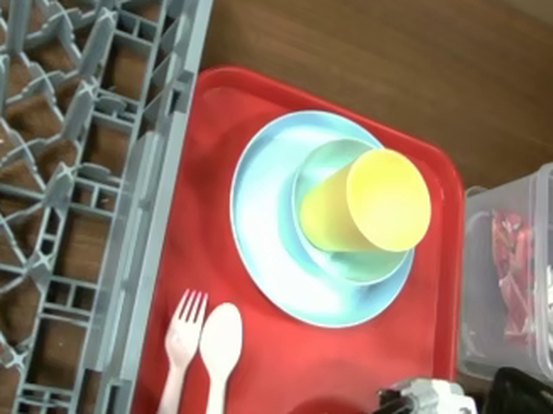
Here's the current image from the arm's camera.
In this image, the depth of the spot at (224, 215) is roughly 44.0 cm.
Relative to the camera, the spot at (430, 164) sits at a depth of 55.8 cm.
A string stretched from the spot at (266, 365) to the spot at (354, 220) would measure 13.7 cm.
